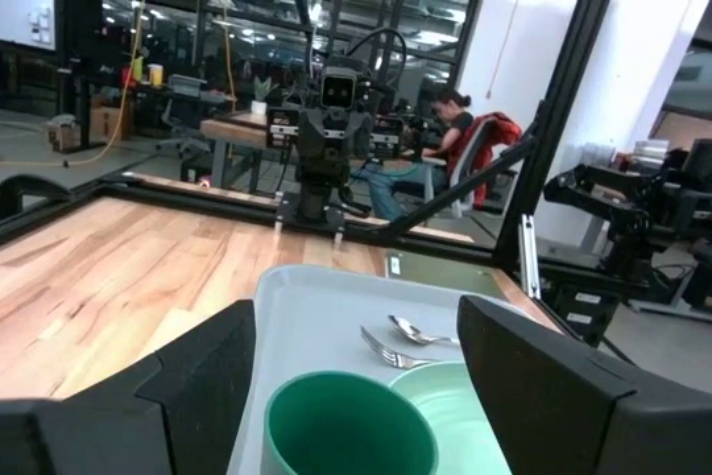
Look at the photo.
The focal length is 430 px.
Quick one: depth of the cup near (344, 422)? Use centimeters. 23.1 centimetres
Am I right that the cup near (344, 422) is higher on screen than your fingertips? no
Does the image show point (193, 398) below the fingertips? yes
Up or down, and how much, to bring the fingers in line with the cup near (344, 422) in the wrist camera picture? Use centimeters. 11.6 centimetres down
